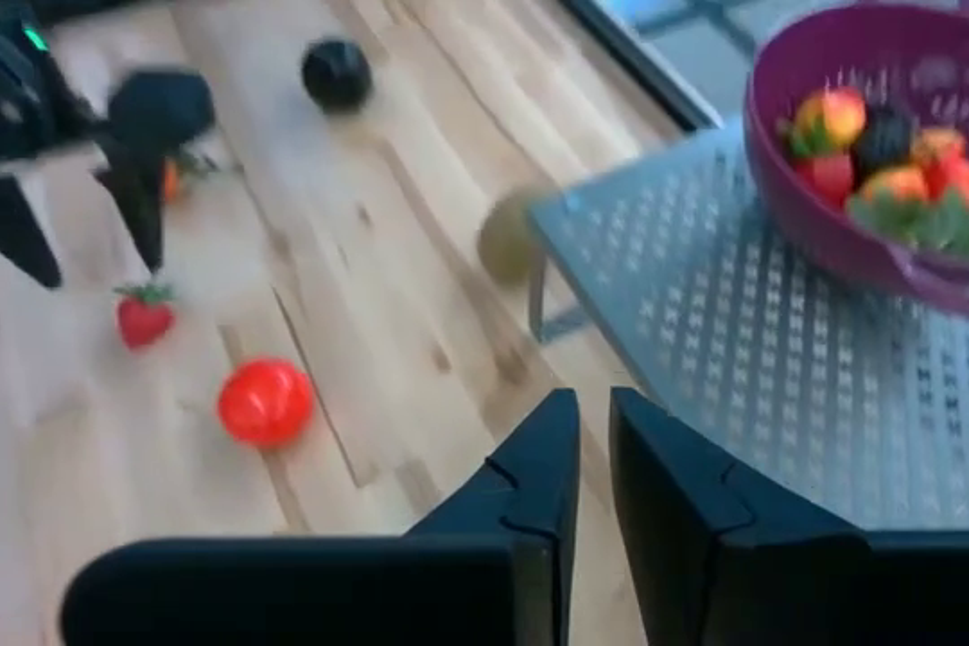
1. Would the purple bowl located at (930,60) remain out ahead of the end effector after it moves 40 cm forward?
no
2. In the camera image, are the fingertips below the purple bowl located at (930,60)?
yes
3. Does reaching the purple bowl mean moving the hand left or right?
right
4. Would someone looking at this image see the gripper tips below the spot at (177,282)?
yes
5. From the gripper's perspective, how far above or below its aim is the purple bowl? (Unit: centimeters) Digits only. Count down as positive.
-7.4
